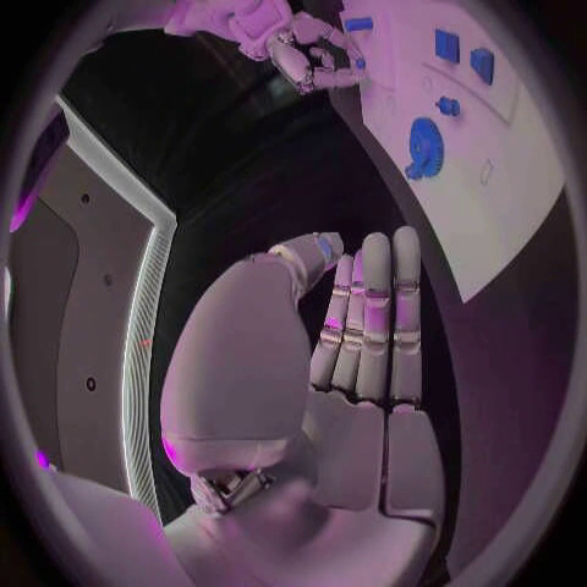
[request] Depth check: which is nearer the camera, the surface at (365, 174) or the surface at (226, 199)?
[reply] The surface at (365, 174).
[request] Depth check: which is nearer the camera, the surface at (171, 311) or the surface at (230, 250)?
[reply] The surface at (230, 250).
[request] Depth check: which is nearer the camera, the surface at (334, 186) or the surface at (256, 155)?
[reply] The surface at (334, 186).
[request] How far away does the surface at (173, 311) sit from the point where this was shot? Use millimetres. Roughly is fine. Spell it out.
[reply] One thousand one hundred forty-six millimetres.
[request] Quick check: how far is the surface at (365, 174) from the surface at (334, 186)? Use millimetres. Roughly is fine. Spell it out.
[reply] One hundred seventy millimetres.
